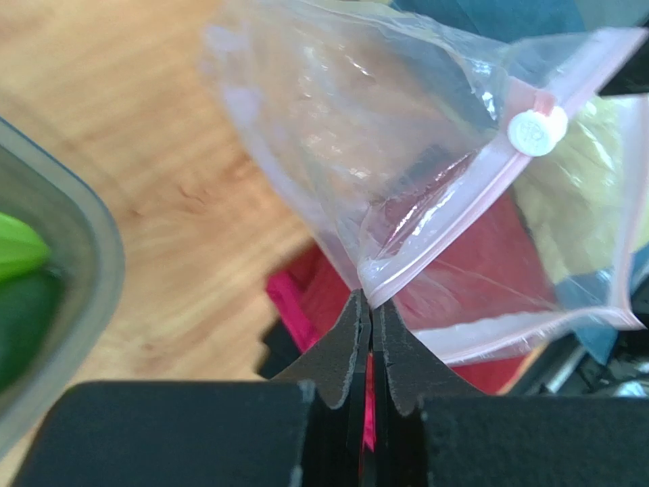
From where the picture was taken, the surface at (199, 42) is about 41 cm away.
The camera sees the surface at (96, 101) at a depth of 38 cm.
The direct distance between the surface at (199, 42) and the surface at (96, 101) works out to 10 cm.
